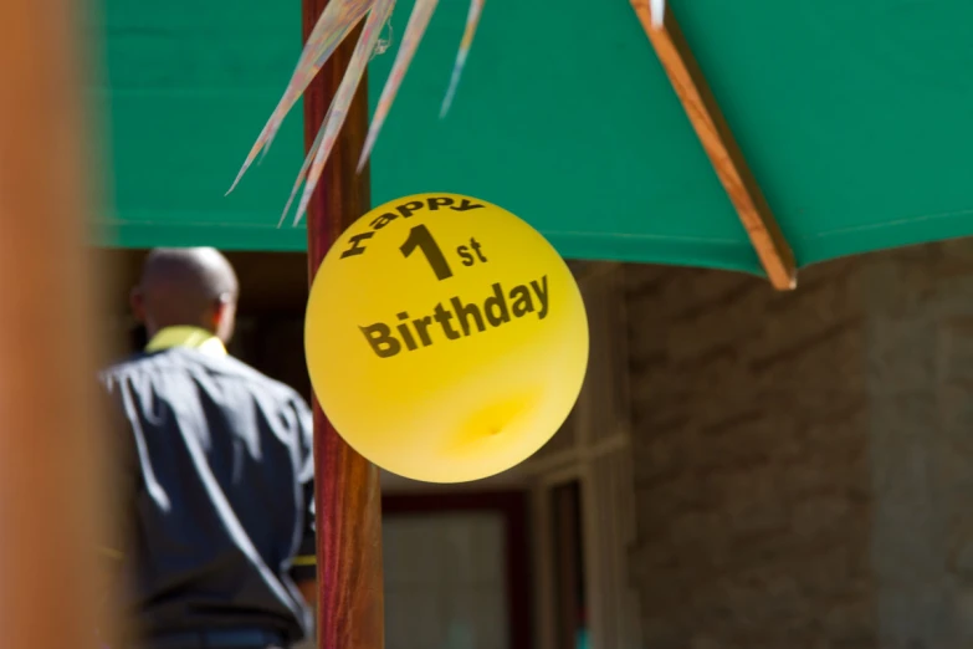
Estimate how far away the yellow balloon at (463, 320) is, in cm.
320.3
